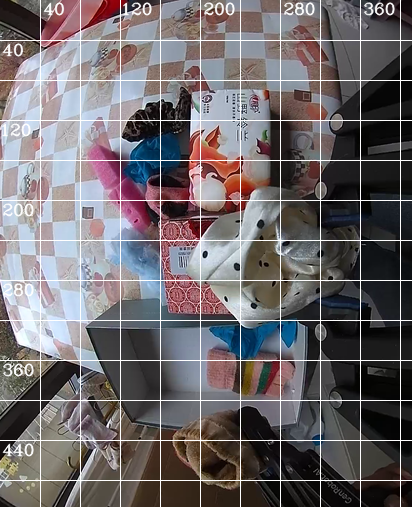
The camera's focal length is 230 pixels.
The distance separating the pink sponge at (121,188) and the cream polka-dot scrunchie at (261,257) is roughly 24.0 cm.
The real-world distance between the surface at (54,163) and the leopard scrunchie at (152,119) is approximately 24.3 cm.
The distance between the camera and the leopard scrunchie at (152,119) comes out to 22.9 cm.
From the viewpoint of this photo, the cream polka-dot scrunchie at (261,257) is 8.1 cm away.
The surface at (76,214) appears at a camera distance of 34.3 cm.
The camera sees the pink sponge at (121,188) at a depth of 26.6 cm.
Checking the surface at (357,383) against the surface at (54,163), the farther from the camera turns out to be the surface at (54,163).
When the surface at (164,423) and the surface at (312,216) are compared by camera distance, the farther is the surface at (164,423).
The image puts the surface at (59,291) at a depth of 38.2 cm.
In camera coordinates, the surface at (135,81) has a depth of 28.1 cm.
